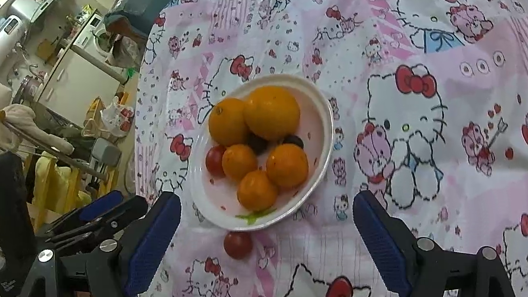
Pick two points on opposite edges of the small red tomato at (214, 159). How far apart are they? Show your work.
Real size ≈ 3.8 cm
Opposite edges: (214, 176), (215, 146)
Size in pixels = √((215 - 214)² + (176 - 146)²) = 30 px
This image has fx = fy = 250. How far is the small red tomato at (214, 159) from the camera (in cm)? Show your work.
Depth = focal length · real size / size in pixels = 250 · 3.8 / 30 = 31.7 cm
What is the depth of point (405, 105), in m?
0.206
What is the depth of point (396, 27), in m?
0.251
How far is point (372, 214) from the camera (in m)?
0.090
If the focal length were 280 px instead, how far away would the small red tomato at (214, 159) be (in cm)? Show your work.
Depth = focal length · real size / size in pixels = 280 · 3.8 / 30 = 35.5 cm
